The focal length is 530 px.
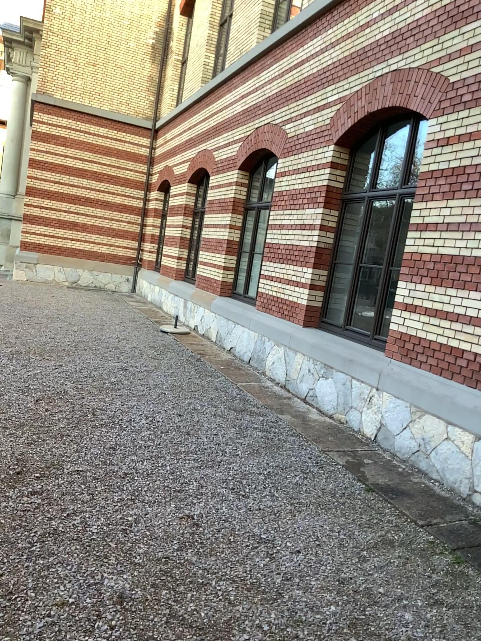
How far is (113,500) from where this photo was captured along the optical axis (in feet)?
10.9

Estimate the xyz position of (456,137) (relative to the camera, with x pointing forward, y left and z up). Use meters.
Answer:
(4.70, -1.92, 1.56)

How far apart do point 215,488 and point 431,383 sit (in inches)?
85.5

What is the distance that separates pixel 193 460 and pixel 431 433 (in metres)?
2.05

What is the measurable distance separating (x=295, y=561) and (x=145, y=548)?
0.83 metres

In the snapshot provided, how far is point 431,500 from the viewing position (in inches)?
156

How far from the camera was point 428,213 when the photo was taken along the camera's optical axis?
493 cm

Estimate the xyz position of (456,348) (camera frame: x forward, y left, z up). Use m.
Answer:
(4.45, -1.82, -0.29)

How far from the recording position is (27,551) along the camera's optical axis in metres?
2.70

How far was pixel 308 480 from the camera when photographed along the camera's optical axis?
4.05m

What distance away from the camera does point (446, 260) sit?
464 cm

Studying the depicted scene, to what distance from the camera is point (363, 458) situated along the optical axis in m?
4.66

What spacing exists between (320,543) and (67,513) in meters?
1.51

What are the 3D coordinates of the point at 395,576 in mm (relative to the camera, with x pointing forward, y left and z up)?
(2939, -867, -1456)

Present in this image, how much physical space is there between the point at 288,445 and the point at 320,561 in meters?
1.80

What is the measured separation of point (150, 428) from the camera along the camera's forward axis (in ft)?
15.5

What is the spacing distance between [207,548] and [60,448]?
162cm

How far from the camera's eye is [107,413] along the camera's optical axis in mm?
4934
